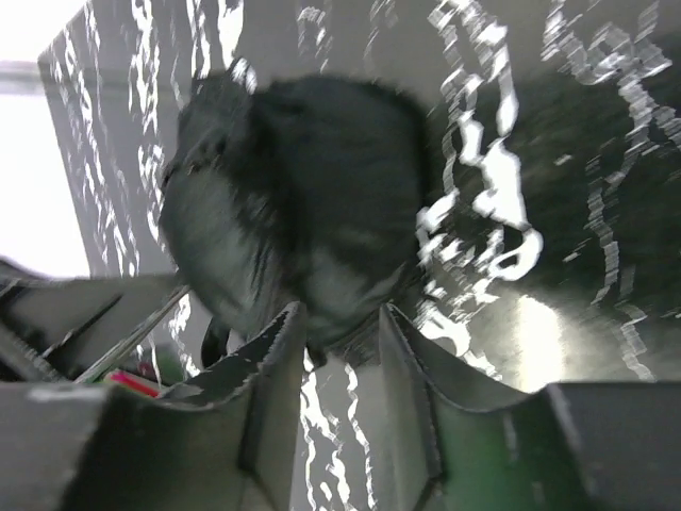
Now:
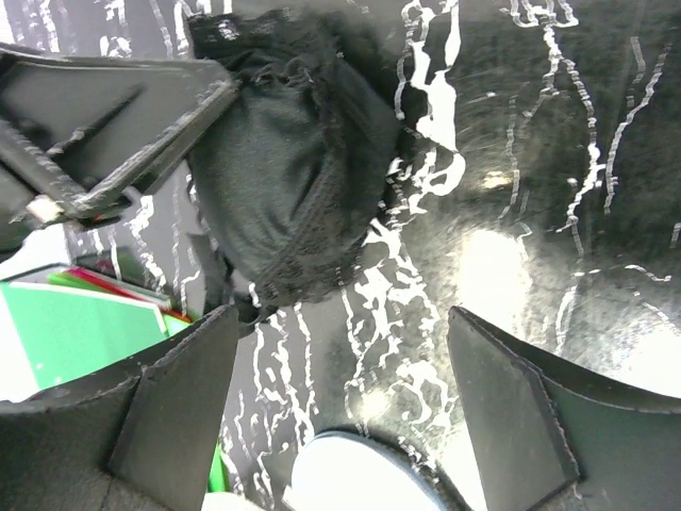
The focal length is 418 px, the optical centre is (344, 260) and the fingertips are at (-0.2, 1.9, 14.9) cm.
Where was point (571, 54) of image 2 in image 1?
[667, 102]
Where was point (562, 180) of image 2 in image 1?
[675, 253]
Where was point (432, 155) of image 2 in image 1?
[498, 235]
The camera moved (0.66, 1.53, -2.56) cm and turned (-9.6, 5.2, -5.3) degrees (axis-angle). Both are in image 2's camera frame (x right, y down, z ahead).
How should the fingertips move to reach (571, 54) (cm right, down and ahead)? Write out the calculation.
In image 1: (667, 102)
Lens distortion: small
With the camera's turn undone = (667, 102) rotated by (9.6, -5.2, 5.3) degrees = (647, 60)
Parallax in x = 647 - 571 = 76 px
Pixels from centre = 647 - 344 = 303 px
Depth = (focal length * move right - pixels from centre * move ahead) / parallax = (418 * 0.66 - 303 * (-2.56)) / 76 = (275.88 - (-775.68)) / 76 = 1051.56 / 76 = 13.8 cm
Right of the camera = (x - centre x) * depth / focal length = (571 - 344) * 13.8 / 418 = 7.5 cm
Down from the camera = (y - centre y) * depth / focal length = (54 - 260) * 13.8 / 418 = -6.8 cm
Offset = (right, down, depth) - fingertips = (7.5, -6.8, 13.8) - (-0.2, 1.9, 14.9) = (7.7, -8.7, -1.1) cm
Between the fingers? no
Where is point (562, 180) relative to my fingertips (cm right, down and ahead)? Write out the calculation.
In image 1: (675, 253)
Lens distortion: small
With the camera's turn undone = (675, 253) rotated by (9.6, -5.2, 5.3) degrees = (623, 212)
Parallax in x = 623 - 562 = 61 px
Pixels from centre = 623 - 344 = 279 px
Depth = (focal length * move right - pixels from centre * move ahead) / parallax = (418 * 0.66 - 279 * (-2.56)) / 61 = (275.88 - (-714.24)) / 61 = 990.12 / 61 = 16.2 cm
Right of the camera = (x - centre x) * depth / focal length = (562 - 344) * 16.2 / 418 = 8.4 cm
Down from the camera = (y - centre y) * depth / focal length = (180 - 260) * 16.2 / 418 = -3.1 cm
Offset = (right, down, depth) - fingertips = (8.4, -3.1, 16.2) - (-0.2, 1.9, 14.9) = (8.6, -5.0, 1.3) cm
Between the fingers? no
